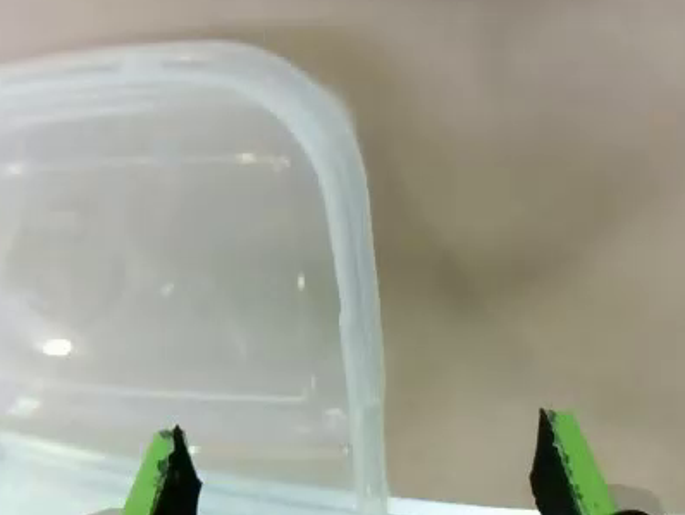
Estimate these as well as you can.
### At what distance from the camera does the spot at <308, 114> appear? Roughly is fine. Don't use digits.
two hundred twenty-four millimetres

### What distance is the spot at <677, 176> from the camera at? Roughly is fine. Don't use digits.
two hundred three millimetres

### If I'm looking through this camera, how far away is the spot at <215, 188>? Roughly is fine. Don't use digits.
two hundred forty-three millimetres

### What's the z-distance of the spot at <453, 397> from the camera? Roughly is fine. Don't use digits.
two hundred fifty-seven millimetres

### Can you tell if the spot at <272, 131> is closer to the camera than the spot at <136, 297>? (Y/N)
Y

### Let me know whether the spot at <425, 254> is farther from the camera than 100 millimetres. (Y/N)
Y

